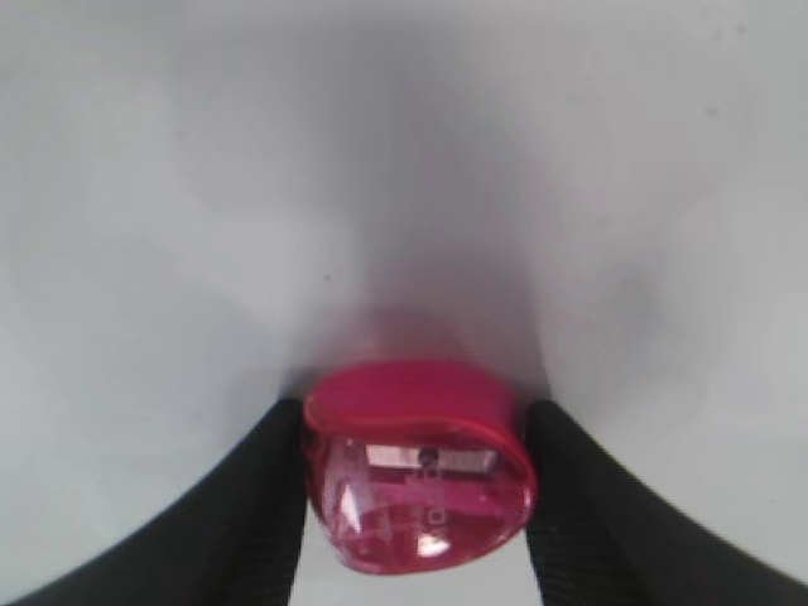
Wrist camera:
A gripper closing on the pink pencil sharpener at (422, 480) needs an opening of about 1.4 inches.
